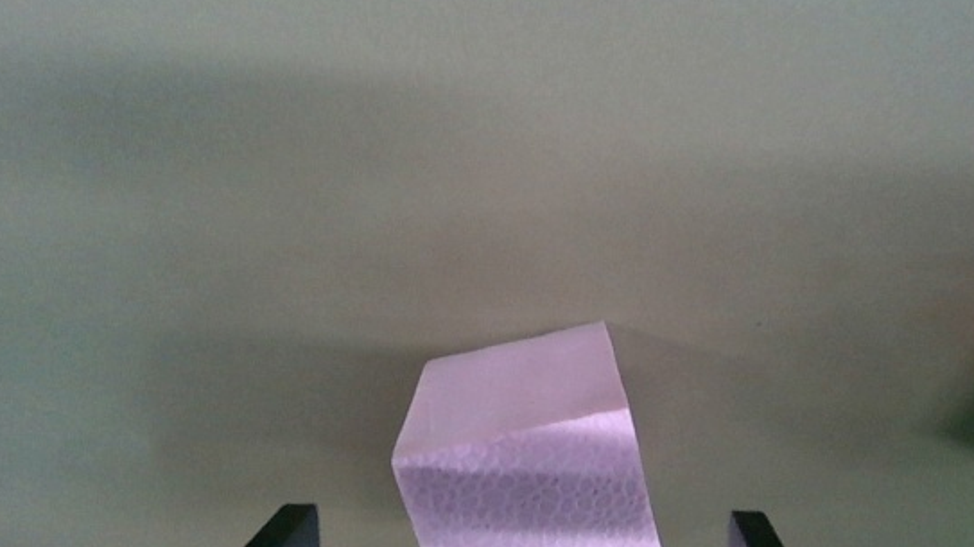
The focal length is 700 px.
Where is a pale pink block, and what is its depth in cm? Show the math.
Pixel: (517, 467)
Endpoints: (410, 516), (641, 464)
Size in the image = sqrt((641 - 410)^2 + (516 - 464)^2) = 237 px
True size: about 5.6 cm
Distance from the camera = focal length * true size / size in the image = 700 * 5.6 / 237 = 16.5 cm
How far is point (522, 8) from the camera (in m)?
0.180
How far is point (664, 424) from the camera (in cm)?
23.3
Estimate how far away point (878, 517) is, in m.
0.251
